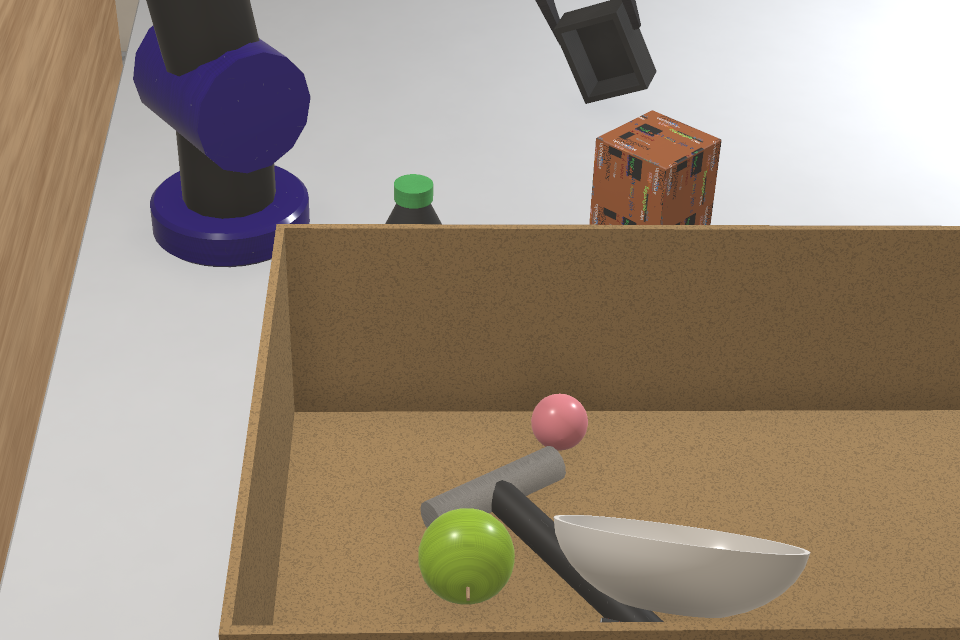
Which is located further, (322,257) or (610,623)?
(322,257)

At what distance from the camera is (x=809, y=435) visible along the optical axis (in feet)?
3.849

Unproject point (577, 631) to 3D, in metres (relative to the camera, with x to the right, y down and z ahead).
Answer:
(0.050, 0.158, 0.770)

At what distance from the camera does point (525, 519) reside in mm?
1051

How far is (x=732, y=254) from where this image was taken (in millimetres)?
1113

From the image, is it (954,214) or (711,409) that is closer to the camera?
(711,409)

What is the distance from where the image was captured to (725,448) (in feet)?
3.797

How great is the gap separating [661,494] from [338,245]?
0.298 metres

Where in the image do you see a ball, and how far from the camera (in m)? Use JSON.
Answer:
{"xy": [559, 421], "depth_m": 1.123}

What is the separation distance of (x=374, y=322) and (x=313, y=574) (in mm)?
202

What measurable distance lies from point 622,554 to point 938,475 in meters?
0.355

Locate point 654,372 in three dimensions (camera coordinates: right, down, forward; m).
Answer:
(0.135, 0.041, 1.172)

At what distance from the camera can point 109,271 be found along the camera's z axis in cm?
134.4

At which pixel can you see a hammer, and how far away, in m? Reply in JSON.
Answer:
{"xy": [530, 521], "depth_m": 1.049}

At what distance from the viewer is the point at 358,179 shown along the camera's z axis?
1.491 m

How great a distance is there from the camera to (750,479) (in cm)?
112.8

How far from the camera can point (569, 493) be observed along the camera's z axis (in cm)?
111.0

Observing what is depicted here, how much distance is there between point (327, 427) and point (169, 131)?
0.526 m

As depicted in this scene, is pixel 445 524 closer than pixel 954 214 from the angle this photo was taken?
Yes
